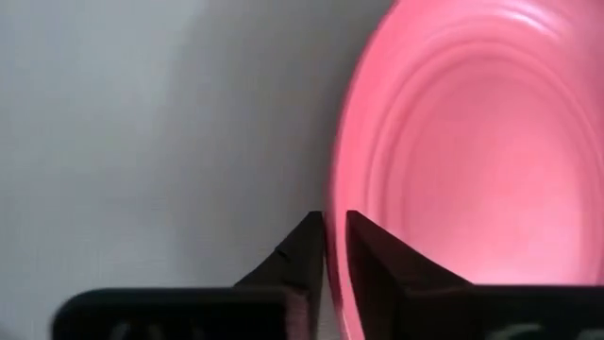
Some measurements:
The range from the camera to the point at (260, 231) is 0.12 metres.
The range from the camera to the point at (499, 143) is 0.15 metres.
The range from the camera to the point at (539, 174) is 0.16 metres.
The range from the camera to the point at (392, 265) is 0.07 metres.
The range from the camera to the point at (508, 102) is 0.15 metres.
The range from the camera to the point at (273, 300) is 0.03 metres.
